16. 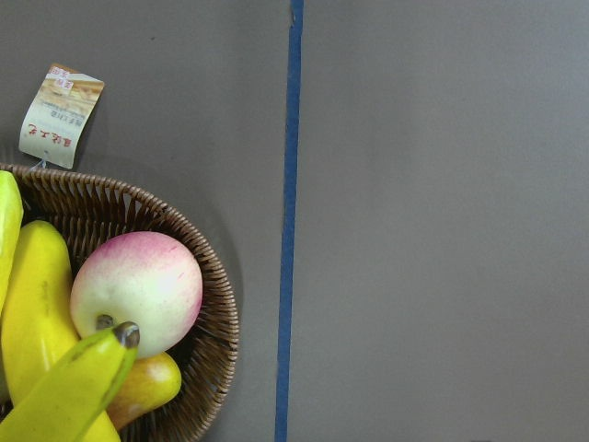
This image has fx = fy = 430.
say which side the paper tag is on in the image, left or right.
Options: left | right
left
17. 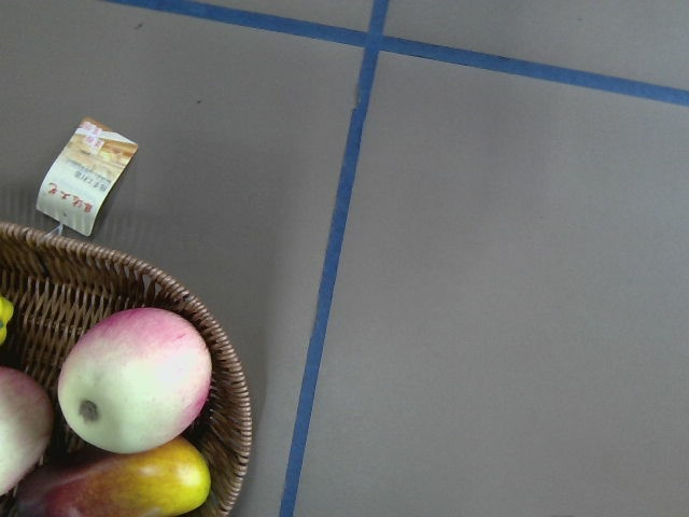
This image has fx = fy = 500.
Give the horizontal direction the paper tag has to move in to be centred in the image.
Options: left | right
right
